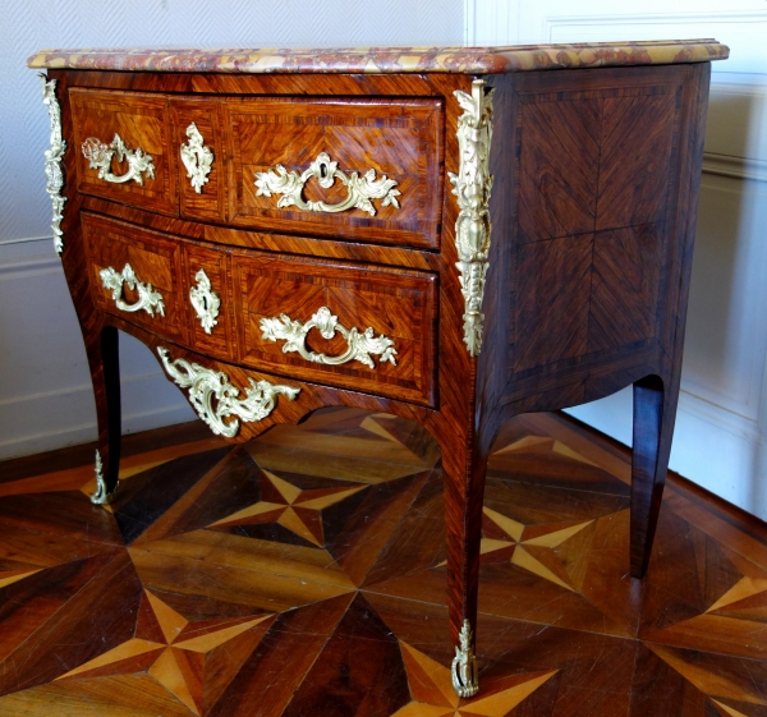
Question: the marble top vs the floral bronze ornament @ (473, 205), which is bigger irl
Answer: marble top

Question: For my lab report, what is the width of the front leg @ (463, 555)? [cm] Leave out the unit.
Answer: 4

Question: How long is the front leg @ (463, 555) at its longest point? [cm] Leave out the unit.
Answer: 36

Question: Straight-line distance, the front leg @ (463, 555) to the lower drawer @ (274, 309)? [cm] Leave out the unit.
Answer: 45

